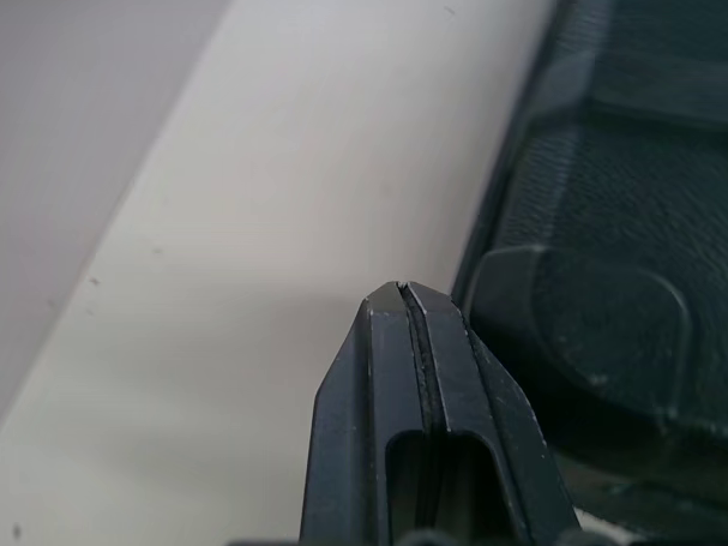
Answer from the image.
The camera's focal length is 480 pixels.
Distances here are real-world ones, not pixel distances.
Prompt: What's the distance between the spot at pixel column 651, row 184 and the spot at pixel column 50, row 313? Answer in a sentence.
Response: Taking depth into account, the spot at pixel column 651, row 184 and the spot at pixel column 50, row 313 are 18.4 centimetres apart.

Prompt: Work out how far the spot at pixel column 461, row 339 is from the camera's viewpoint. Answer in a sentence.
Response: The spot at pixel column 461, row 339 appears at a camera distance of 7.1 centimetres.

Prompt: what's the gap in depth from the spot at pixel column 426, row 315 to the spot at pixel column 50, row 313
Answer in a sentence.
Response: Along the depth axis, the spot at pixel column 50, row 313 lies beyond the spot at pixel column 426, row 315 by 9.2 centimetres.

